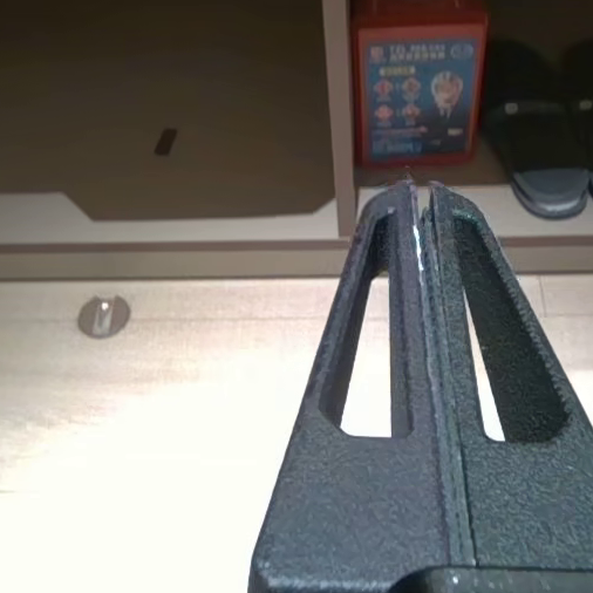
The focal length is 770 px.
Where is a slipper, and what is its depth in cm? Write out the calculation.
Location: (524, 114)
Opposite edges: (490, 142), (568, 116)
Size in pixels = sqrt((568 - 490)^2 + (142 - 116)^2) = 82 px
Actual size: about 9.6 cm
Depth = focal length * actual size / size in pixels = 770 * 9.6 / 82 = 90.1 cm
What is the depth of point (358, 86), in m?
0.800
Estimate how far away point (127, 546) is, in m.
0.710
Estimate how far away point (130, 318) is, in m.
0.860
